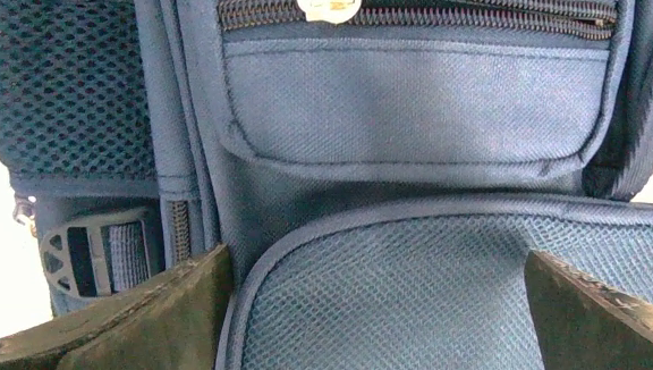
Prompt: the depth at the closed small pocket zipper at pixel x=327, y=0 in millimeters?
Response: 122

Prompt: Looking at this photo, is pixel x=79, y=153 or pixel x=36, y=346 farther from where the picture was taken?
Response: pixel x=79, y=153

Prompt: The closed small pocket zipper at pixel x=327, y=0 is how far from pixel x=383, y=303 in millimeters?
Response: 81

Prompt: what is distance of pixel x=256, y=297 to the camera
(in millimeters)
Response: 132

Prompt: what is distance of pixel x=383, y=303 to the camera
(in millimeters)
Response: 136

